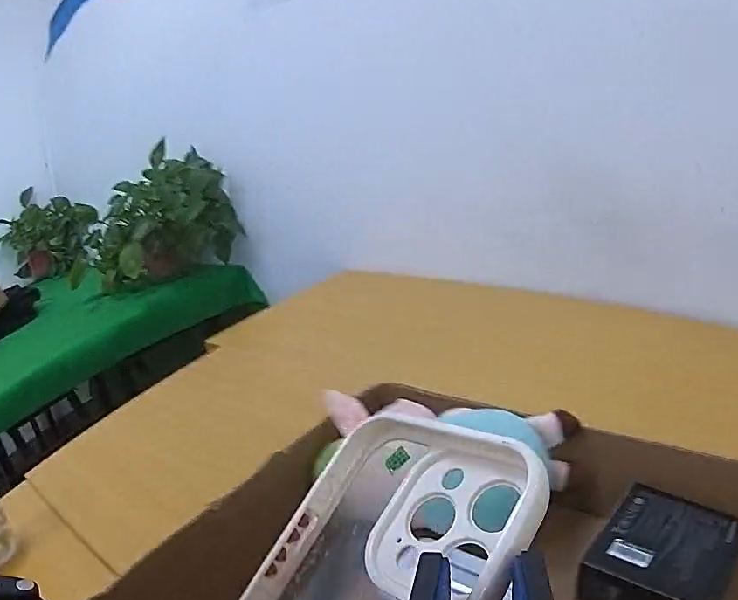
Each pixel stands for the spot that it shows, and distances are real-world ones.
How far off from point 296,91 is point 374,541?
3.581 ft

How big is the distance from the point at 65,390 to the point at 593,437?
40.89 inches

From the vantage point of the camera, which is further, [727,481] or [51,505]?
[51,505]

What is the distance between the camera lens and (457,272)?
0.991m

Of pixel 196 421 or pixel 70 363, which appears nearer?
pixel 196 421

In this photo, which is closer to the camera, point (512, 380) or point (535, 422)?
point (535, 422)

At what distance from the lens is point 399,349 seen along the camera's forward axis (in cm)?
74.2

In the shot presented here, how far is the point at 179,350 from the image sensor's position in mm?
1290

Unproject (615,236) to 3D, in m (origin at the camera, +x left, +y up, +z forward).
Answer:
(-0.378, 0.114, 0.780)

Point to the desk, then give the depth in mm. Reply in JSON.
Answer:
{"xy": [567, 344], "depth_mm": 691}

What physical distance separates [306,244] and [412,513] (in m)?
1.092

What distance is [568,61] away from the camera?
741 millimetres

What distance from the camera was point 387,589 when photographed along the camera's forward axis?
128mm

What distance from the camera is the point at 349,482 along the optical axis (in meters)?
0.160

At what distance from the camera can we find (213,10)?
1.162m

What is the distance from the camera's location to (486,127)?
0.863 metres

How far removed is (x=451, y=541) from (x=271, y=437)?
468 mm

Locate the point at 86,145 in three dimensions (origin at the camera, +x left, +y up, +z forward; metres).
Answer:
(1.053, 0.618, 1.737)
